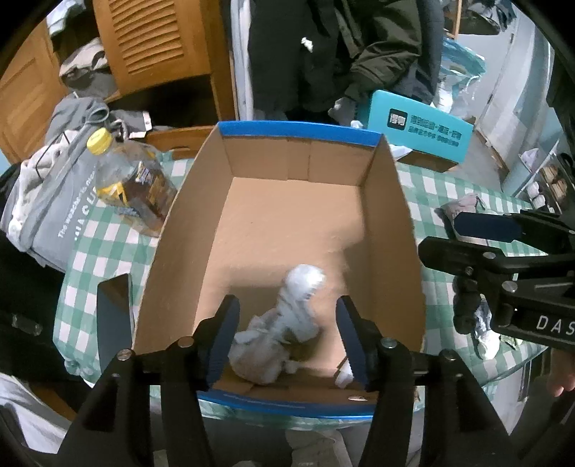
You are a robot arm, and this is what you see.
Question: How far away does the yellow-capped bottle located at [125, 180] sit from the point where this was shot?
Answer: 19.0 centimetres

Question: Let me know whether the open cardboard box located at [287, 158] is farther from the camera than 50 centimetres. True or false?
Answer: false

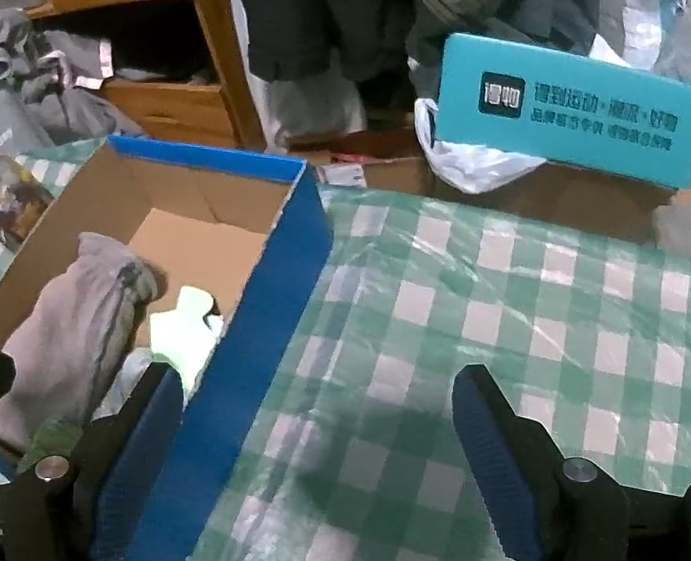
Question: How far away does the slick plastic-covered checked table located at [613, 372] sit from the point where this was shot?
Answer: 35.2 centimetres

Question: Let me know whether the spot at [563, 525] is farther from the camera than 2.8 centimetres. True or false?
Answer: true

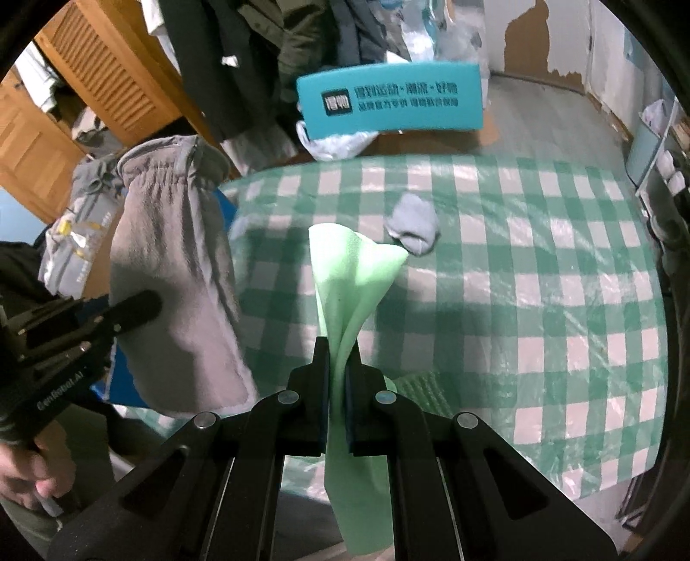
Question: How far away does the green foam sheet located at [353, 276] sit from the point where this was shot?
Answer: 11.9 centimetres

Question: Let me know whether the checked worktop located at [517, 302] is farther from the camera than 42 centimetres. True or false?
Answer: false

